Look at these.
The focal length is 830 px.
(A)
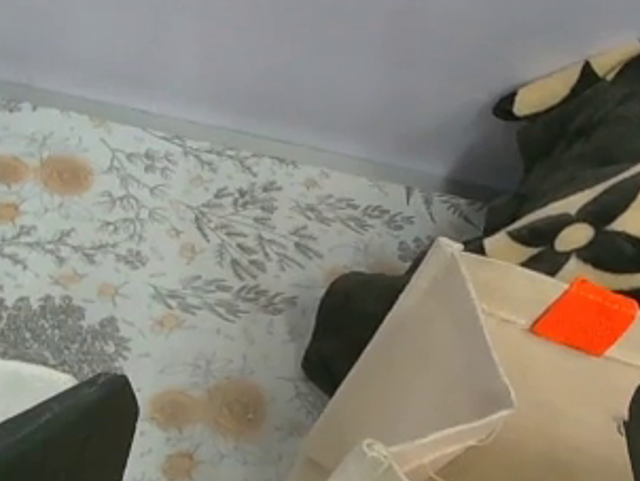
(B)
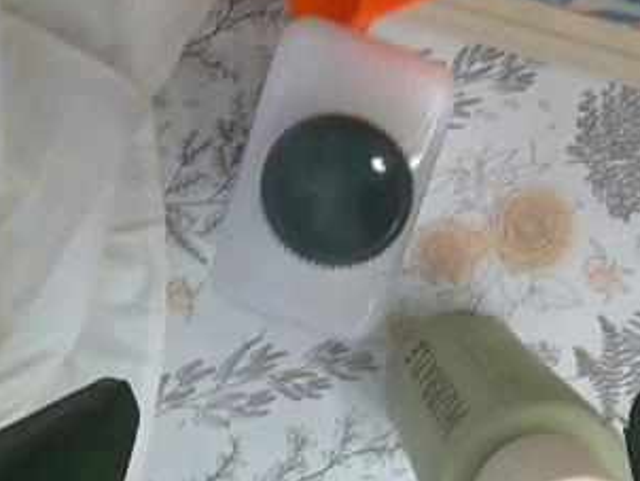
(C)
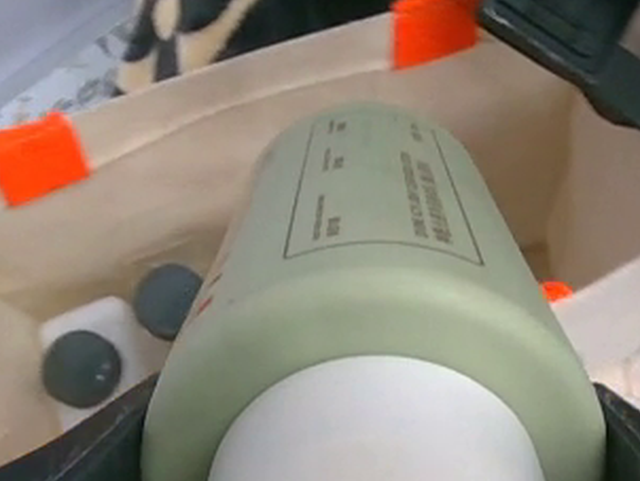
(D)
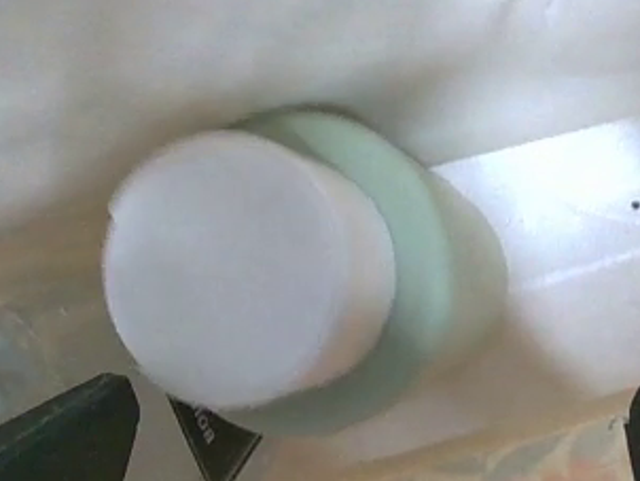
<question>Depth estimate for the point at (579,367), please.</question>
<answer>0.284 meters.</answer>
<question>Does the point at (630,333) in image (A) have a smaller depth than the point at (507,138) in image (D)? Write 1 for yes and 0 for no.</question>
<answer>0</answer>
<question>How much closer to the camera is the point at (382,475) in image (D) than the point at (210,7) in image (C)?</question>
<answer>0.157 meters.</answer>
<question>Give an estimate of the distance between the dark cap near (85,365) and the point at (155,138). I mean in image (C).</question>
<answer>0.109 meters.</answer>
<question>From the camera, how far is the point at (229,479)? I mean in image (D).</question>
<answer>0.207 meters.</answer>
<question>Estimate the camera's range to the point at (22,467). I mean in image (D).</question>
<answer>0.110 meters.</answer>
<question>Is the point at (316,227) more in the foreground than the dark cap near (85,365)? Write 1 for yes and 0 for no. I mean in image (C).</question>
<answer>1</answer>
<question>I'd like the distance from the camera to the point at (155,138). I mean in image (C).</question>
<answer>0.375 meters.</answer>
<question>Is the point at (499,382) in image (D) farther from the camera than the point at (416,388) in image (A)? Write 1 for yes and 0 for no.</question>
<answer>0</answer>
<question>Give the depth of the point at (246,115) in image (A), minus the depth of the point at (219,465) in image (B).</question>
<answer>0.327 meters.</answer>
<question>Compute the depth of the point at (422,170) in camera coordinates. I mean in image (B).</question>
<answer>0.199 meters.</answer>
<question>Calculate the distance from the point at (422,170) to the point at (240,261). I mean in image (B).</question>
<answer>0.049 meters.</answer>
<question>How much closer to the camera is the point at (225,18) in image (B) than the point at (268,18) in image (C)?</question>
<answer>0.078 meters.</answer>
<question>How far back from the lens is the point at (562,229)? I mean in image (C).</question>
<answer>0.493 meters.</answer>
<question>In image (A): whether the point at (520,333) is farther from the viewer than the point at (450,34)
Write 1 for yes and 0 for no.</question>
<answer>0</answer>
